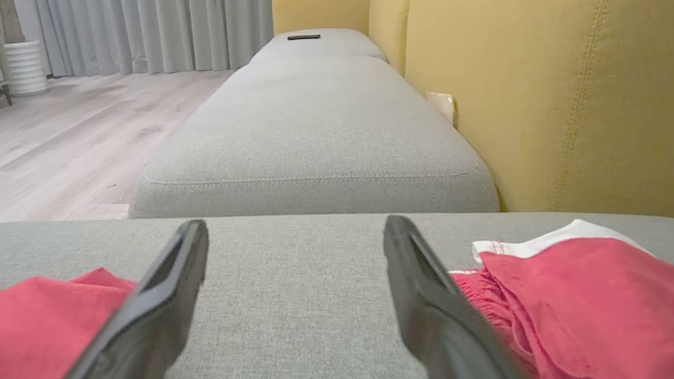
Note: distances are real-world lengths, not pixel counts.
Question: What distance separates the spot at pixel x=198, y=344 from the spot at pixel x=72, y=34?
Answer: approximately 416.5 cm

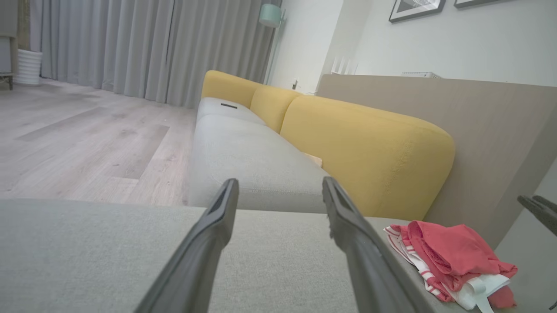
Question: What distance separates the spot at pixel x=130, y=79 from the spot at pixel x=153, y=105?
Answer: approximately 61.4 cm

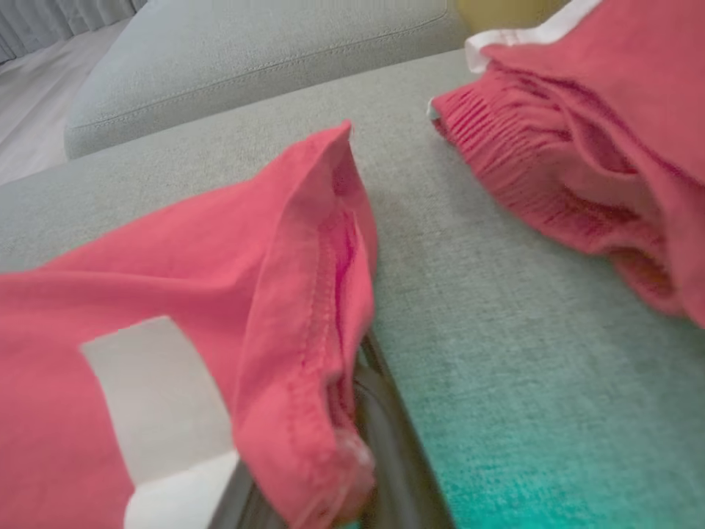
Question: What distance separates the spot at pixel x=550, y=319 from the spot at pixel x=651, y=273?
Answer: approximately 2.8 cm

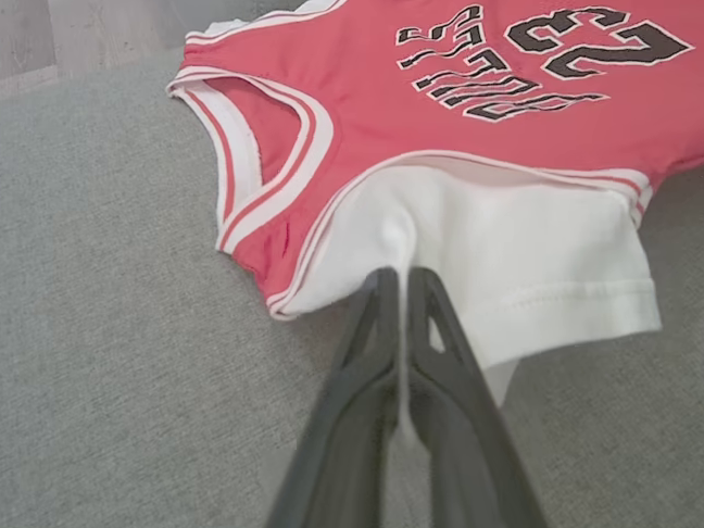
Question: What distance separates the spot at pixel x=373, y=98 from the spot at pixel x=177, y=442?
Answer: approximately 20.4 cm

